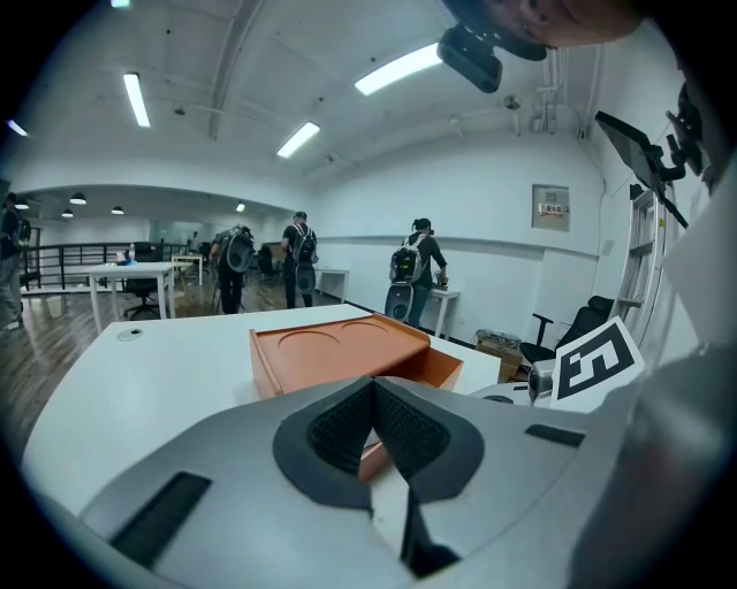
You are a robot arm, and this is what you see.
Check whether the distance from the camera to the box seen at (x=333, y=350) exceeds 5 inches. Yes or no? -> Yes
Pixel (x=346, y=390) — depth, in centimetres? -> 8.7 centimetres
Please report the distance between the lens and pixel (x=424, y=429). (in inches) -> 2.4 inches
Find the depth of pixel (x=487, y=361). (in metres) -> 0.353 metres
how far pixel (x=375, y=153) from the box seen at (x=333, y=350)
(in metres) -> 3.753 metres
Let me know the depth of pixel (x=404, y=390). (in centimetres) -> 8.7 centimetres
